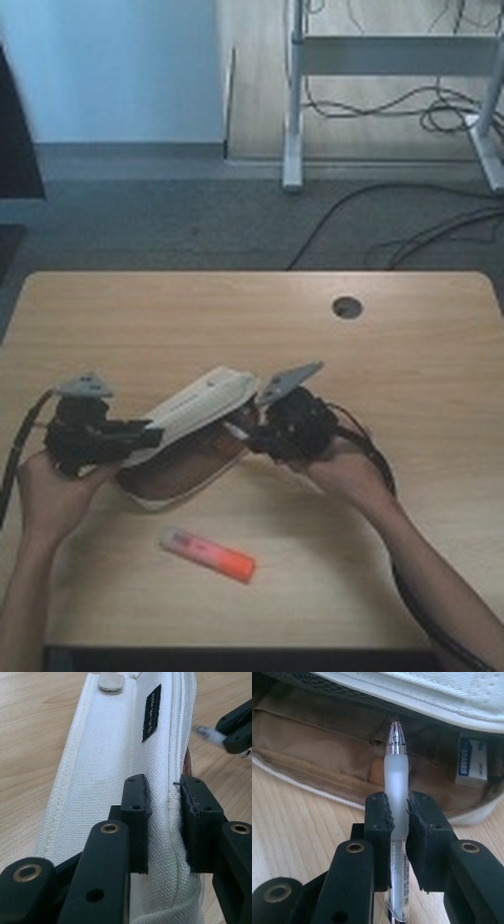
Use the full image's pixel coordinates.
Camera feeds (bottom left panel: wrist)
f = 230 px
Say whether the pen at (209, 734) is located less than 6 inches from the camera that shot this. No
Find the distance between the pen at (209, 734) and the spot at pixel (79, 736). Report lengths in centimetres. Best guess: 11.5 centimetres.
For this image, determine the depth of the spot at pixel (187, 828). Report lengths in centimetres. I'd say 9.3 centimetres.
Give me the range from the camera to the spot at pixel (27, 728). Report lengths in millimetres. Depth: 211 millimetres.
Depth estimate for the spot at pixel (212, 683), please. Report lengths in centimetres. Somewhere near 32.4 centimetres.
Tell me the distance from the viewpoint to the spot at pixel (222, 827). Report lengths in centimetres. Estimated at 7.6 centimetres.
